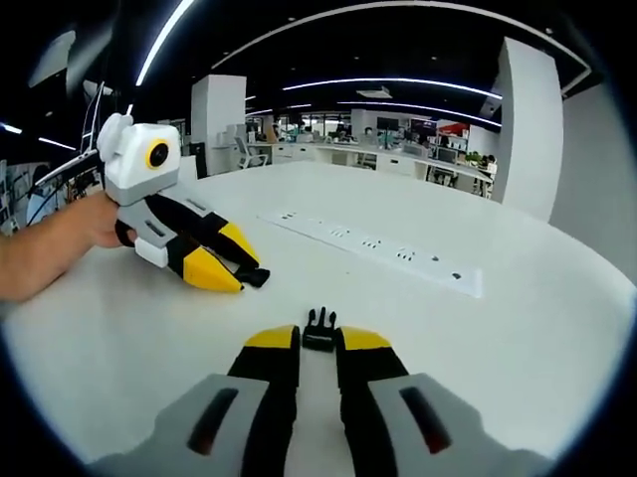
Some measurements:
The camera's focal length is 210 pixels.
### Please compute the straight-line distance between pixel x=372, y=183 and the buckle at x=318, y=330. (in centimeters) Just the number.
49.4

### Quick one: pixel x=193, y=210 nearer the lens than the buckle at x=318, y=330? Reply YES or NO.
NO

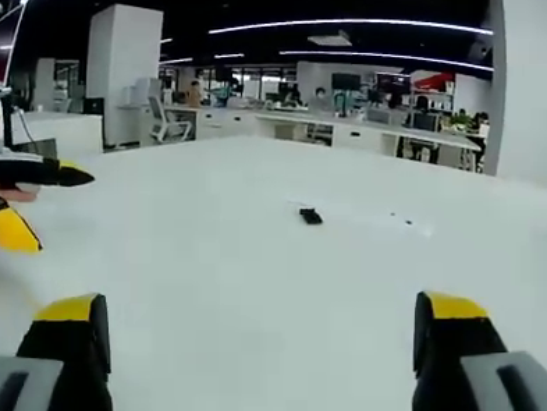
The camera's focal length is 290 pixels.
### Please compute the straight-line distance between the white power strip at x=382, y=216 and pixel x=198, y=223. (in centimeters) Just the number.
25.0

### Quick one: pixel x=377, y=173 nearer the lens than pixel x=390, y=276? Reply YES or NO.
NO

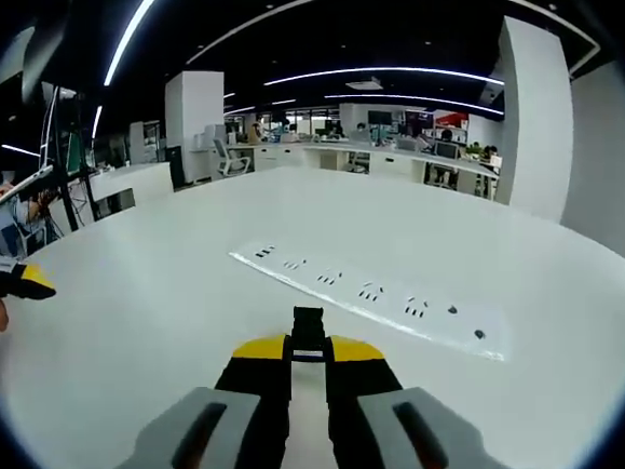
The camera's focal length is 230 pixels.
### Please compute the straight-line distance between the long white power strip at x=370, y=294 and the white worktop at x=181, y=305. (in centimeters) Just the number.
17.2

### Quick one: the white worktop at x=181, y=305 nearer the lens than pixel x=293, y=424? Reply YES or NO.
NO

